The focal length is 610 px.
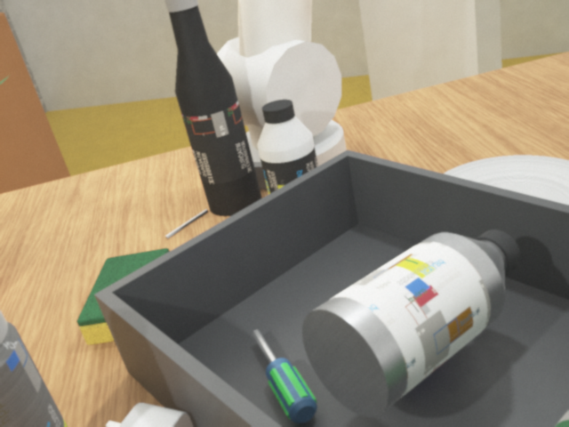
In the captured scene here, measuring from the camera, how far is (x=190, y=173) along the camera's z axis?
785mm

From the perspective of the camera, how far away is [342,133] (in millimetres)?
716

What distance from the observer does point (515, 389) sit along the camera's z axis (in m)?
0.380

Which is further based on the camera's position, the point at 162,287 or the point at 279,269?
the point at 279,269

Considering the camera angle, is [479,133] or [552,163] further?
[479,133]

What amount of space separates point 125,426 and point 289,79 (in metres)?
0.392

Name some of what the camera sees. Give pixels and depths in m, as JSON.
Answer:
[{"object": "bottle", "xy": [212, 115], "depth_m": 0.606}, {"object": "screwdriver", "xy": [288, 385], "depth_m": 0.394}]

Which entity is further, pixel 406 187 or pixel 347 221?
pixel 347 221

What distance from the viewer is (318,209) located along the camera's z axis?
0.548m

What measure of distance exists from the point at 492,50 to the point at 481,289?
3.337ft

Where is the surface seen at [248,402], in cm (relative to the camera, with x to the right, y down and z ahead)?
(-1.9, 9.7, 31.6)

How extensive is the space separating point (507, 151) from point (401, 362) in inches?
16.65

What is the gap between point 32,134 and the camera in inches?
67.77

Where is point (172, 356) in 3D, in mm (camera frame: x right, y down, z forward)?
(-65, 84, 360)

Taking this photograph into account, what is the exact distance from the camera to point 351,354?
317mm

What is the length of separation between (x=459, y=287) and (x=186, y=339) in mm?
237

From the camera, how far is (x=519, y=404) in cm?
37.0

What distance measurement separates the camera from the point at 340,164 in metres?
0.551
